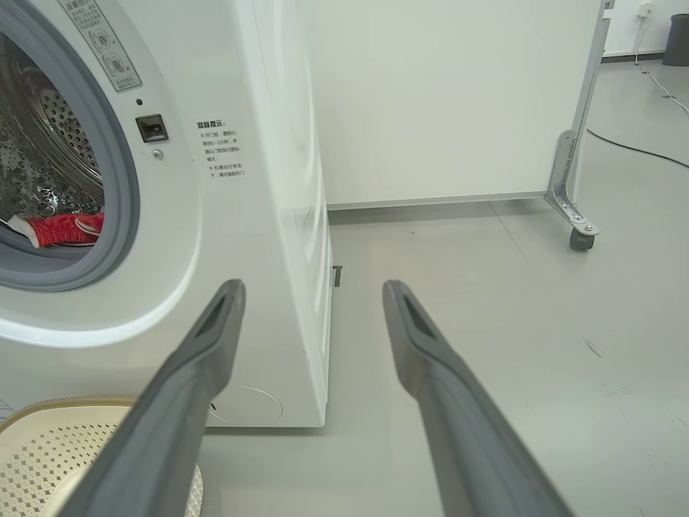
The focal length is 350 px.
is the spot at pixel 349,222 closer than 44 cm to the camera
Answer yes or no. no
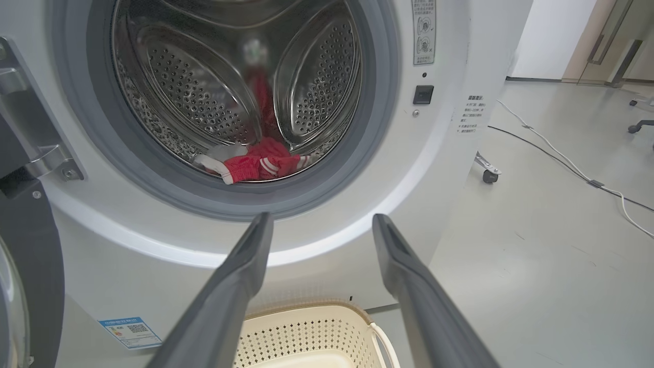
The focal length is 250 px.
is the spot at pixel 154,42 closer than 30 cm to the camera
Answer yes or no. no
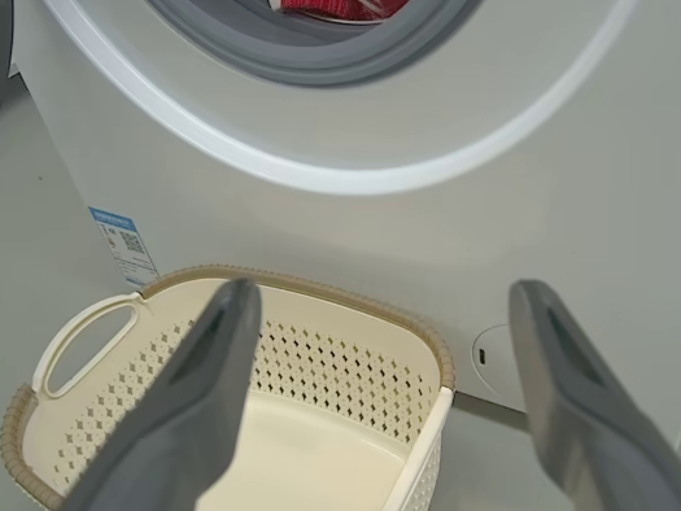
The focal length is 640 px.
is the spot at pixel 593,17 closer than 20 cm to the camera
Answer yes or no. no
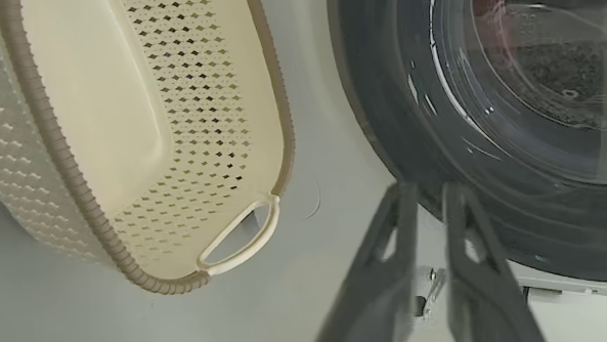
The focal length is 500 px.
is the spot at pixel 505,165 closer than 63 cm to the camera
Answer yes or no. yes
